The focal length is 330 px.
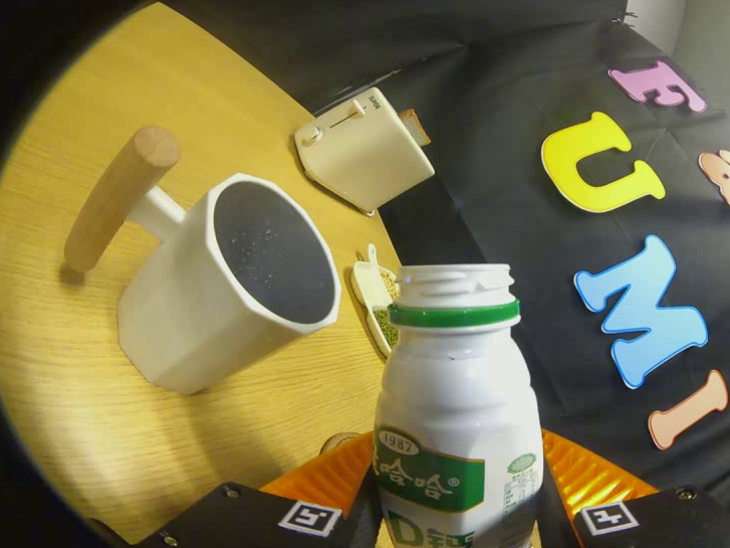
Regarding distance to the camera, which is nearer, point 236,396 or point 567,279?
point 236,396

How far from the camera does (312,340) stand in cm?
27.9

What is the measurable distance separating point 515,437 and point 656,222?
0.78 m

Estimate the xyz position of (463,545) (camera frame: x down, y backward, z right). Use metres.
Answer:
(0.100, -0.068, 0.023)

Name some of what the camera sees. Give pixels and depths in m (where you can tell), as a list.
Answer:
- small white dish [376,300]: 0.406 m
- cream toaster [362,150]: 0.423 m
- cup [224,289]: 0.099 m
- wooden table [114,409]
- bottle [456,418]: 0.074 m

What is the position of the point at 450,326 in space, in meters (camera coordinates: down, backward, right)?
(0.015, -0.080, 0.021)

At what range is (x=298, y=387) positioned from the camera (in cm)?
22.2

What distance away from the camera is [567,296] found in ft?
1.96

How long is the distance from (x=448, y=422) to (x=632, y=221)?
2.483 ft

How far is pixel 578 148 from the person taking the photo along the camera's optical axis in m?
0.61

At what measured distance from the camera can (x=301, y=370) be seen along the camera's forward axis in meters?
0.24

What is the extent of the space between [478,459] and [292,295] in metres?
0.11

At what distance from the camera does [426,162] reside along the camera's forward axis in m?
0.49

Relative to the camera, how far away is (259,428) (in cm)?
16.8

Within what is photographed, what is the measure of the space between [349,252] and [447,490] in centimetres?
41.6

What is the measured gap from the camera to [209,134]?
0.959 ft

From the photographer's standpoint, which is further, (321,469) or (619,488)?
(321,469)
